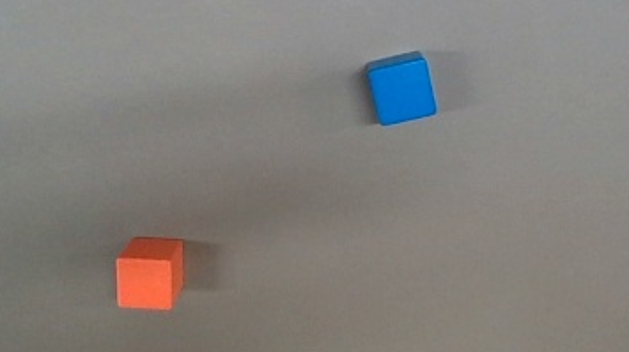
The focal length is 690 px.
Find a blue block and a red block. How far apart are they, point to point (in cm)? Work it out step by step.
Blue block: at (399, 80), depth ≈ 57.3 cm
Red block: at (151, 262), depth ≈ 61.6 cm
Difference across the image ≈ 27.2 cm
Depth difference = 61.6 - 57.3 = 4.3 cm
Distance = √(difference across the image² + depth difference²) = √(27.2² + 4.3²) = 27.5 cm
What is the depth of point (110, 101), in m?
0.624
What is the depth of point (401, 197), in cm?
65.2
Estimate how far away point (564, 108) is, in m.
0.631
